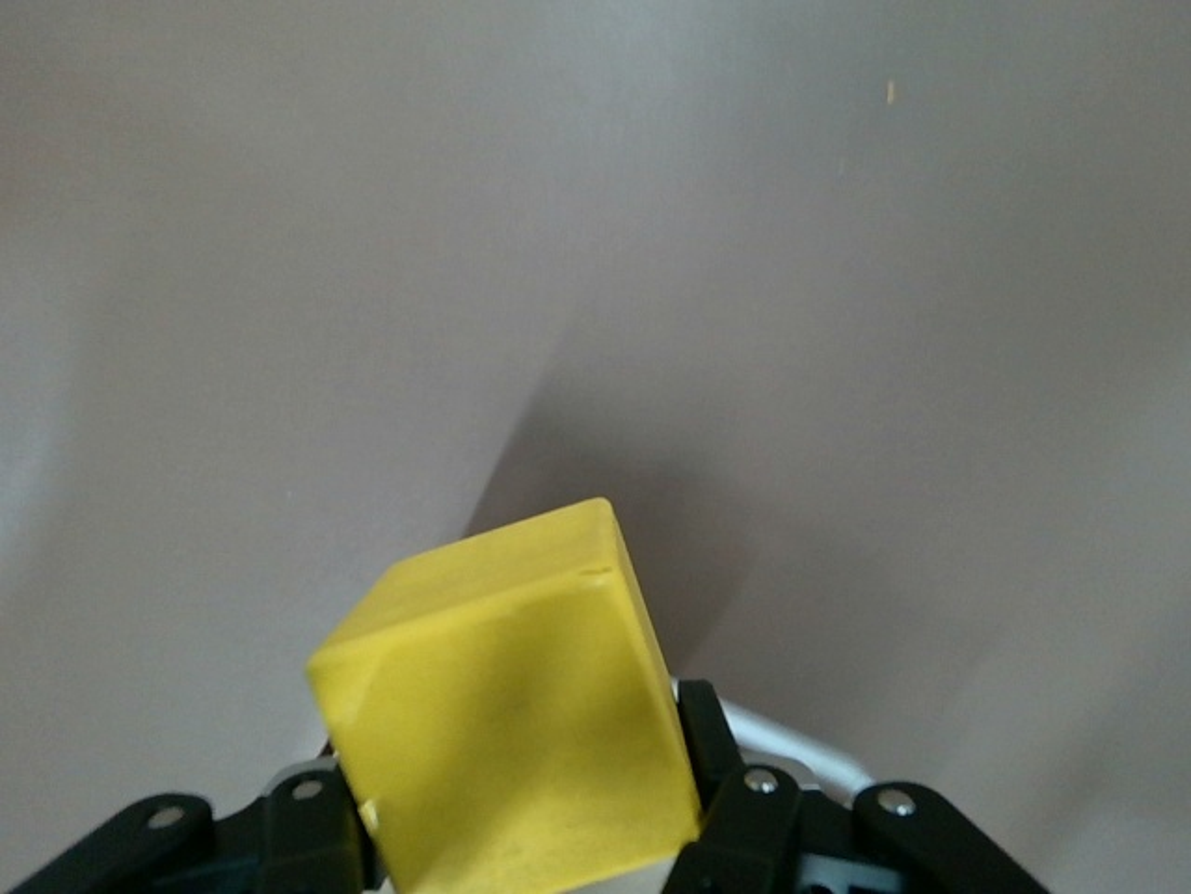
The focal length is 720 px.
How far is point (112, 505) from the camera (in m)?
0.452
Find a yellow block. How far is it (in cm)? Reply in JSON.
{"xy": [494, 697], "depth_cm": 10.4}
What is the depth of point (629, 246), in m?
0.417
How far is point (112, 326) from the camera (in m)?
0.427
